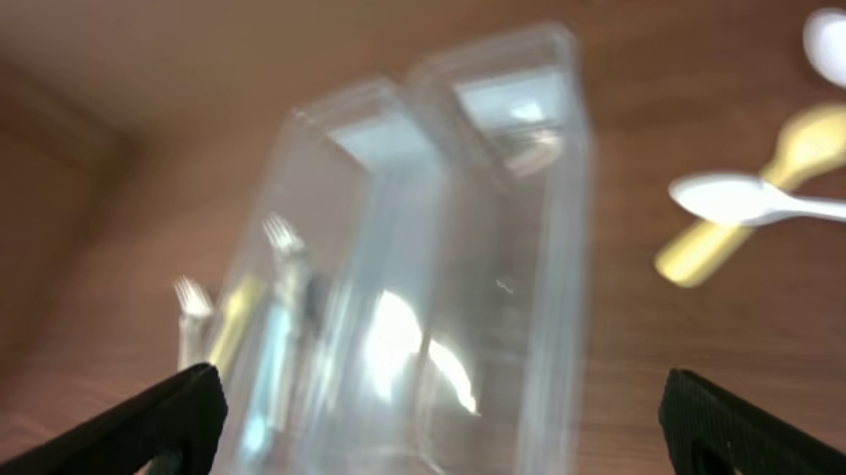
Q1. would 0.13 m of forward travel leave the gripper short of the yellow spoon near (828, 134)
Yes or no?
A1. yes

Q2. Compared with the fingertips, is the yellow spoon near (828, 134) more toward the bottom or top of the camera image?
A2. top

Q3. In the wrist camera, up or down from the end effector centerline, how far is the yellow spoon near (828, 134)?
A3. up: 0.004 m

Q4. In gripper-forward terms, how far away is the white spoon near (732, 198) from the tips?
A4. approx. 0.204 m

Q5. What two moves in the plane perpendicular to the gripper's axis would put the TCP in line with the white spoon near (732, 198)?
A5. right: 0.189 m, down: 0.037 m

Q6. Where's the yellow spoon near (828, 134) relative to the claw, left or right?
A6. right

